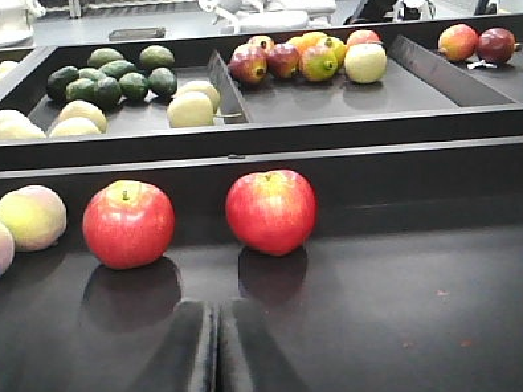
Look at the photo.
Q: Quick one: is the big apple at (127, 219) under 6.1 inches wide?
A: yes
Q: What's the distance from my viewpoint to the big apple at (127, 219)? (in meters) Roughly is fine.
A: Somewhere near 0.67 meters.
